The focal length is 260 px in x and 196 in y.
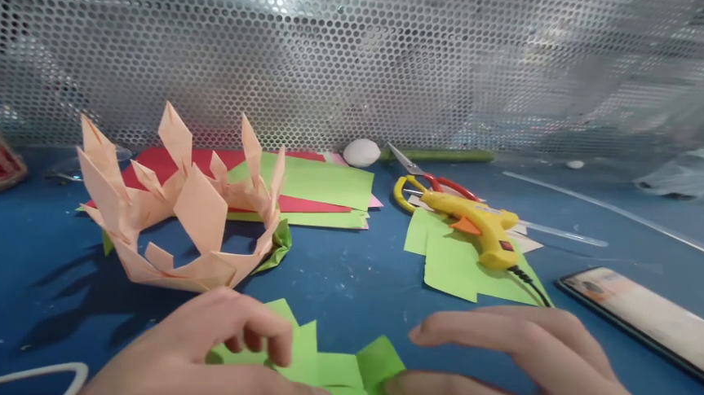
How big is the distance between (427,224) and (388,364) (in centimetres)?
21.1

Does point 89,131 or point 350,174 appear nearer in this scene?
point 89,131

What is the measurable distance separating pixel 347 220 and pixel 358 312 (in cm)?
12.9

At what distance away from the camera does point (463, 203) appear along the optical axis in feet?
1.121

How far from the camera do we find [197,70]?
324 millimetres

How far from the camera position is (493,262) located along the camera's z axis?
0.918 feet

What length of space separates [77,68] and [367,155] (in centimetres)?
43.3

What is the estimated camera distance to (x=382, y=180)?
422mm

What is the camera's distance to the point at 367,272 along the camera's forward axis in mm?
242

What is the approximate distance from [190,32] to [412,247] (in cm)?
43.0

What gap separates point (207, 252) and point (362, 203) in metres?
0.225

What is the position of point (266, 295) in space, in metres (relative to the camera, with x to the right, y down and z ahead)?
(-0.067, 0.104, 0.193)

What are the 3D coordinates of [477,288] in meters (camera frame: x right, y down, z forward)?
(0.106, 0.107, 0.255)

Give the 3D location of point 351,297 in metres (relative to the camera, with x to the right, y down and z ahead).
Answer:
(-0.002, 0.109, 0.213)

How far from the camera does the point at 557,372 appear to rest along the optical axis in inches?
4.18

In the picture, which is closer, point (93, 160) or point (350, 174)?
point (93, 160)

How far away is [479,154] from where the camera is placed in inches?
23.12

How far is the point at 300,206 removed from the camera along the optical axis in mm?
306

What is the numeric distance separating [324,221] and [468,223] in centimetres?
16.1

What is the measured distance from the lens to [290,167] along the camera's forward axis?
1.351 ft
